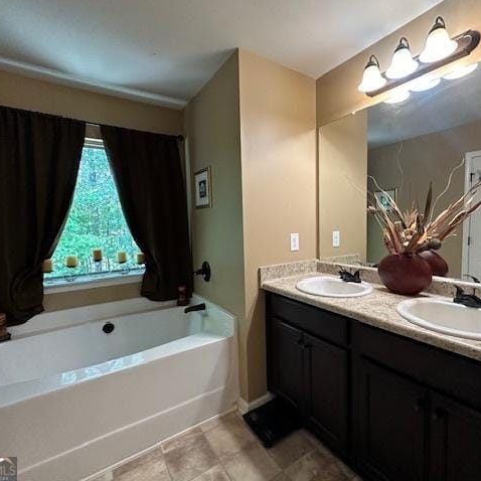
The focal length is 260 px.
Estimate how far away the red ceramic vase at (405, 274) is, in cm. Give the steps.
Edges: (378, 274), (432, 274)
Physical span ~ 28.9 cm
Span in the image = 432 - 378 = 54 px
Depth = focal length * physical span / span in the image = 260 * 28.9 / 54 = 139.1 cm
